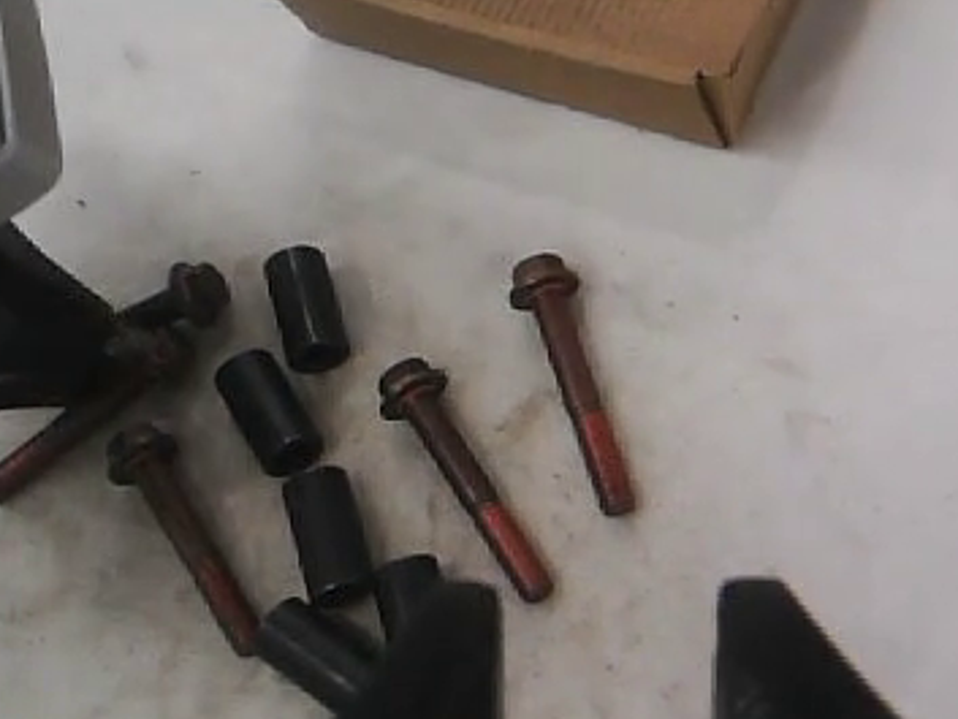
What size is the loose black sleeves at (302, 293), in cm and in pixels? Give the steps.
Real size ≈ 3.6 cm
Endpoints: (291, 249), (323, 369)
Apparent size = √((323 − 291)² + (369 − 249)²) = 124 px
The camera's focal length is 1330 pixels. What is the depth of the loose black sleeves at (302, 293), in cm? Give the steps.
Depth = focal length × real size / apparent size = 1330 × 3.6 / 124 = 38.6 cm
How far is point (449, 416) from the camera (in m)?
0.369
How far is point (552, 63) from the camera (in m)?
0.367
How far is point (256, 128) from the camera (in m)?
0.427
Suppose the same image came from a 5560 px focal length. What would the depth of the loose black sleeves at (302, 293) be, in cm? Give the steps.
Depth = focal length × real size / apparent size = 5560 × 3.6 / 124 = 161.4 cm
